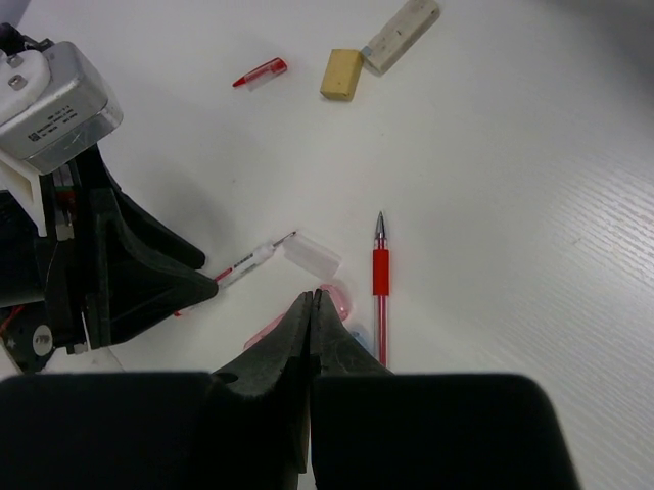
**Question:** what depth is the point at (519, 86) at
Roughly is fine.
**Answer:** About 0.24m.

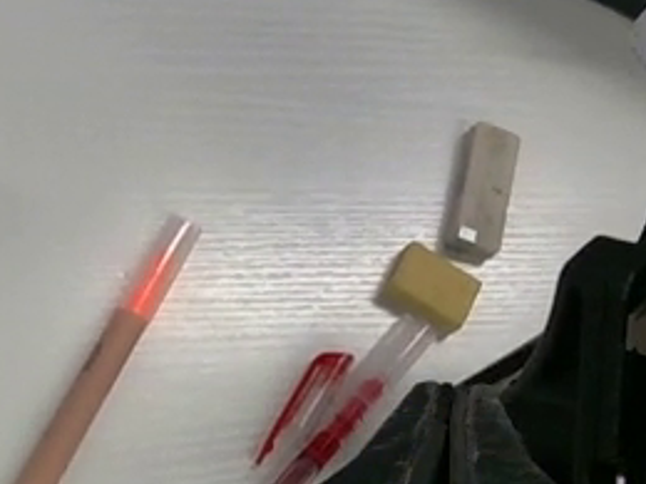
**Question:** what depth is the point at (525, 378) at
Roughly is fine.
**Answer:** About 0.23m.

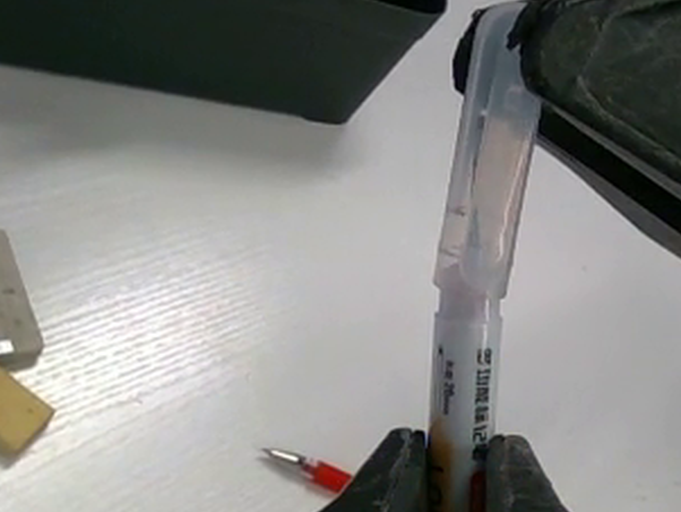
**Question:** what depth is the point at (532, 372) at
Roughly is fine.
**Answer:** About 0.49m.

